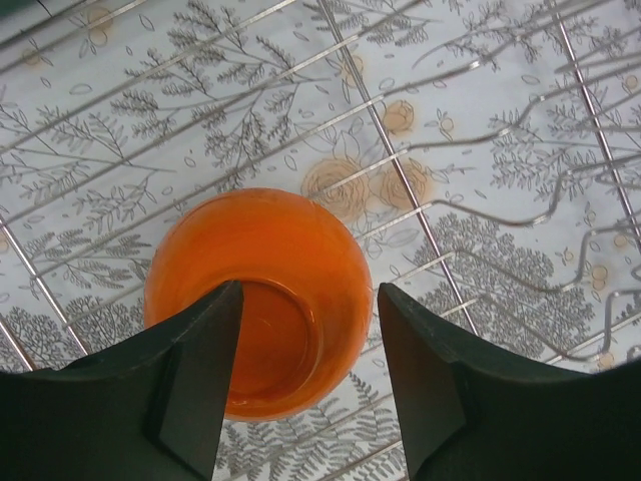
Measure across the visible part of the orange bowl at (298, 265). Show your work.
Physical size: about 9.0 cm
Edges: (189, 212), (339, 381)
Apparent size = sqrt((339 - 189)^2 + (381 - 212)^2) = 226 px
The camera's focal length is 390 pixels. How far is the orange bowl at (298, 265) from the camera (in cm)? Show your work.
Depth = focal length * physical size / apparent size = 390 * 9.0 / 226 = 15.5 cm
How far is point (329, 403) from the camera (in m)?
0.25
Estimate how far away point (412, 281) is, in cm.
24.0
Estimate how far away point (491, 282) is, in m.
0.24
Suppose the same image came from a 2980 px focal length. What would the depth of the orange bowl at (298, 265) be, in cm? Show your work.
Depth = focal length * physical size / apparent size = 2980 * 9.0 / 226 = 118.7 cm
